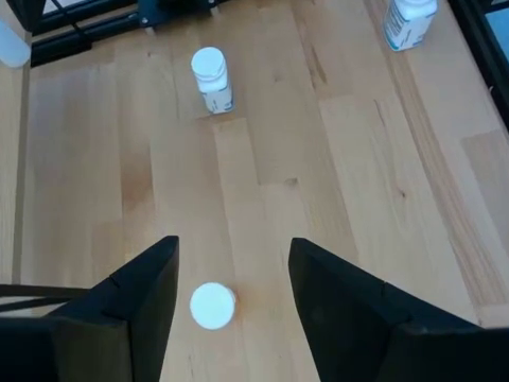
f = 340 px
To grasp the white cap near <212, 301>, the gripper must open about 1.8 inches.
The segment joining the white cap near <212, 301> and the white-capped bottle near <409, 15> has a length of 15.3 inches.
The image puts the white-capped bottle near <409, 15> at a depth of 15.3 inches.
